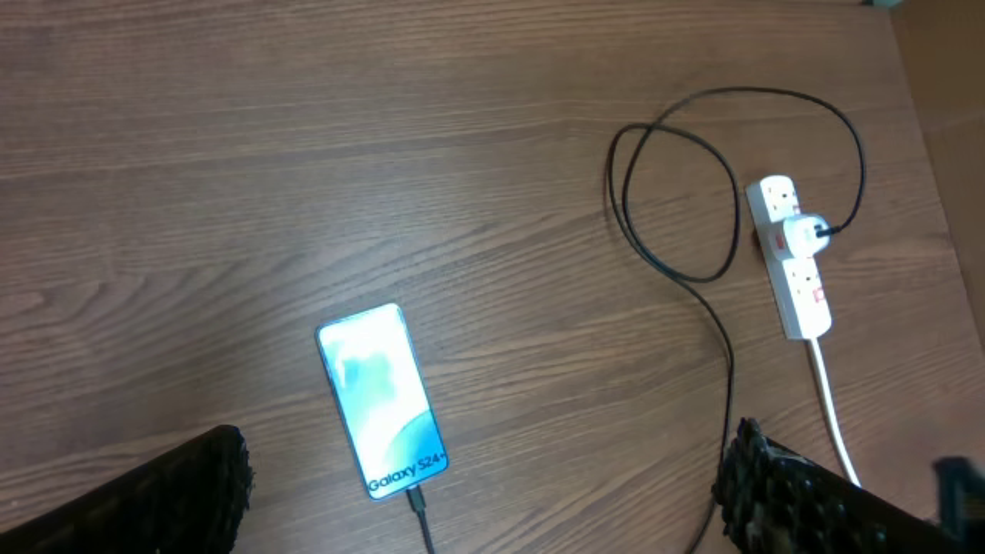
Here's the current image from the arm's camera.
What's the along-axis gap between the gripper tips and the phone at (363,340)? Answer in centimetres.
30.1
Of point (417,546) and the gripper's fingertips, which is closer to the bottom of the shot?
point (417,546)
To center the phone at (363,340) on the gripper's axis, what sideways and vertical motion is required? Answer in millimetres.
left: 115, then down: 171
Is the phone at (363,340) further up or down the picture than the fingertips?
up
